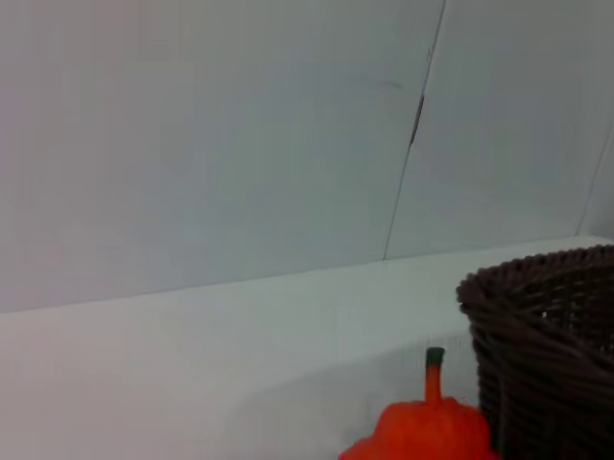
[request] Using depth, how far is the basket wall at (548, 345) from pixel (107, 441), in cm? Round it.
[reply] Around 28 centimeters, point to point.
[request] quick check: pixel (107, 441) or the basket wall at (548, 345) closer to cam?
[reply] The basket wall at (548, 345) is closest.
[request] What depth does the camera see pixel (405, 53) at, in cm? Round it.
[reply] The depth is 61 centimeters.
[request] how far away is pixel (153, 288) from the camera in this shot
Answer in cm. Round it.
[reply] It's 56 centimeters away.
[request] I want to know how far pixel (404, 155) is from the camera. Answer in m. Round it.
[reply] Close to 0.67 meters.
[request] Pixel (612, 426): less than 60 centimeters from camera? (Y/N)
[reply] Y
